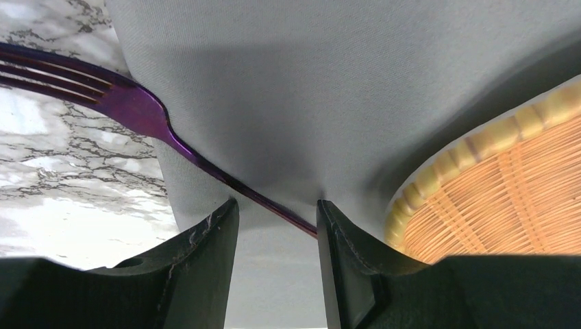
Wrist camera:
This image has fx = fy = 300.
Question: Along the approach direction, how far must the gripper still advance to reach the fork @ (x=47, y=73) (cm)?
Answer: roughly 1.2cm

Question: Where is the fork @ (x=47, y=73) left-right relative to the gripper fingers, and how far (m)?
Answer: left 0.080m

